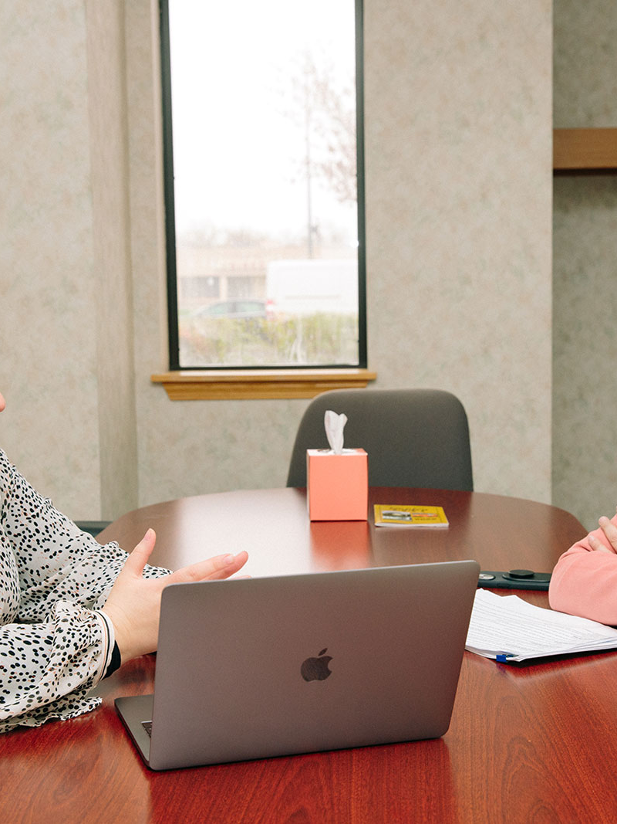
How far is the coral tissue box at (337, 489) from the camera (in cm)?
208.0
